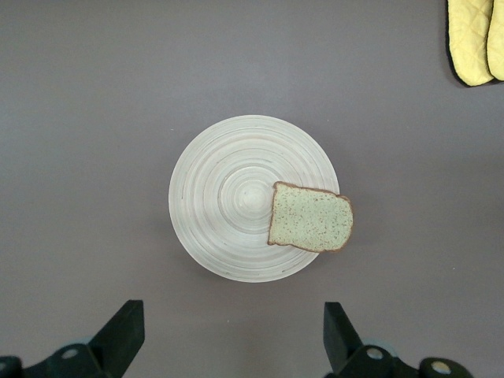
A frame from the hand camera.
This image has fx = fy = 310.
Could you tell me the width of the bread? In mm, please.
About 138 mm.
How far is the plate at [228, 213] located from the bread at [311, 219]? In mm, please.
About 151 mm.
